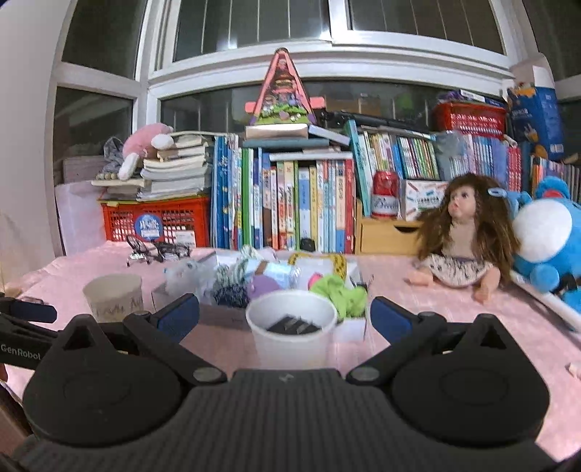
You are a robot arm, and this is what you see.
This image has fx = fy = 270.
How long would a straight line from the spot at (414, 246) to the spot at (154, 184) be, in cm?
68.0 centimeters
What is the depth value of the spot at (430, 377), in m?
0.050 meters
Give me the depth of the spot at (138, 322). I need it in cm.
7.9 centimeters
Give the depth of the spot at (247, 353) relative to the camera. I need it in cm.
28.9 centimeters
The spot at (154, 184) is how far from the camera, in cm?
65.1 centimeters
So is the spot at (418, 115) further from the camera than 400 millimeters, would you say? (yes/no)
yes
